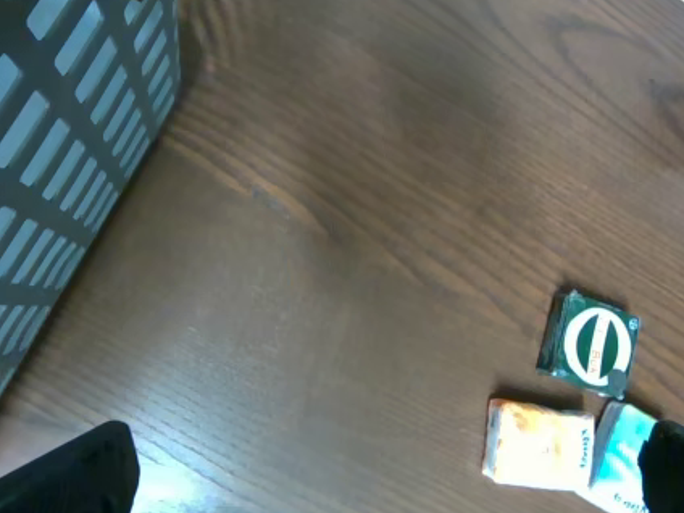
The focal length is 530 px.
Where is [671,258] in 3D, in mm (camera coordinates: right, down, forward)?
(275, 2, 414)

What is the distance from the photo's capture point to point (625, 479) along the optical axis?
0.345 meters

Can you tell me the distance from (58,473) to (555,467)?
1.112ft

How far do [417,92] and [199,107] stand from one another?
160 millimetres

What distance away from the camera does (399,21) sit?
0.409 m

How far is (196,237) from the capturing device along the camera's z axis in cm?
36.0

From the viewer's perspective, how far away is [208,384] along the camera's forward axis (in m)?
0.347

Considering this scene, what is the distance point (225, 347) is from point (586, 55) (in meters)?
0.375

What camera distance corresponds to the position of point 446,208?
39.1 centimetres

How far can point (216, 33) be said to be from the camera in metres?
0.386

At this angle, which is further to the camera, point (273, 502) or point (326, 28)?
point (326, 28)

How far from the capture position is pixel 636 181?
42.0 cm

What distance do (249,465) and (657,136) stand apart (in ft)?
1.372

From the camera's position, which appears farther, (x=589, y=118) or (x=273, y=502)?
(x=589, y=118)

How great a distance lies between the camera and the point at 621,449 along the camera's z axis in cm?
35.2

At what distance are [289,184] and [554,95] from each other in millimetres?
231

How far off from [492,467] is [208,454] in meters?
0.188

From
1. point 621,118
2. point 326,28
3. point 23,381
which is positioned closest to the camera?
point 23,381

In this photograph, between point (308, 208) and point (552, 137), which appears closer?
point (308, 208)

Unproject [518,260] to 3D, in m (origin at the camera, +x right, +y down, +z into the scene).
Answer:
(0.136, 0.003, 0.393)

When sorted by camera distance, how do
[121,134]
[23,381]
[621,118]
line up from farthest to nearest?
[621,118], [23,381], [121,134]

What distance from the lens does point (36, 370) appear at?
33.3cm

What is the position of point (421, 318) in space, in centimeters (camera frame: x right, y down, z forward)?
(5.8, 4.5, 37.4)
